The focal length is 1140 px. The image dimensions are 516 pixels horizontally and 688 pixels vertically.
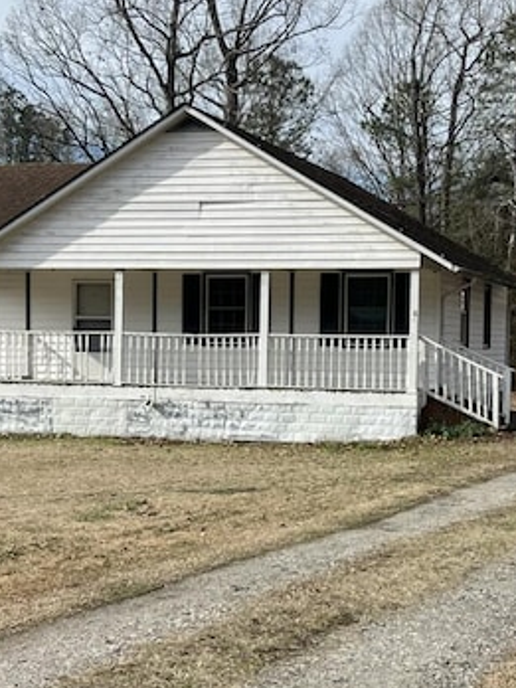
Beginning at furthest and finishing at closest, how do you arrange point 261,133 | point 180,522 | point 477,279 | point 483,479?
point 261,133, point 477,279, point 483,479, point 180,522

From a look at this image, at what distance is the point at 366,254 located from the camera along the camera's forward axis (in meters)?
19.6

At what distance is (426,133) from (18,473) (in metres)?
28.4

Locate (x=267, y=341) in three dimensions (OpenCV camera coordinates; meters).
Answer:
(0.17, -0.04, 20.02)

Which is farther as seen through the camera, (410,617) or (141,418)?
(141,418)

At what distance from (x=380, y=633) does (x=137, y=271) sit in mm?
15437

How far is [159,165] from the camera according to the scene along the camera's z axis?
20.8m

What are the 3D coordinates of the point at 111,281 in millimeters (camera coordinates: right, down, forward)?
(-2885, -1211, 22656)

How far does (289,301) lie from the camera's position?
70.9 feet

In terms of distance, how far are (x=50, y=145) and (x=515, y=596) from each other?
38852 mm

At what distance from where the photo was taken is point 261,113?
39.9 metres

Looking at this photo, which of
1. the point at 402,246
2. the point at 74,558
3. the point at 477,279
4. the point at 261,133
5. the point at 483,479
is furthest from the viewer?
the point at 261,133

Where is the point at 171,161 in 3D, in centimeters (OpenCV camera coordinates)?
(-156, -326, 2075)

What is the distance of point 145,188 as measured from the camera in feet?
68.2

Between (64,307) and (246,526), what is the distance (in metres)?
12.7

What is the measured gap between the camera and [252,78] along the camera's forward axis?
39.0 m

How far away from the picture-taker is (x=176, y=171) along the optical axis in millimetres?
20679

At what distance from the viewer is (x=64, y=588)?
328 inches

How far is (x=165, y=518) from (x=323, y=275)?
35.0ft

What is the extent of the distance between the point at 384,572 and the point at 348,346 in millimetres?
11772

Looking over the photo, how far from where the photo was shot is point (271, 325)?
21.6 meters

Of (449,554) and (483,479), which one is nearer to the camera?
(449,554)

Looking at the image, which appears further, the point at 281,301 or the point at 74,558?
the point at 281,301
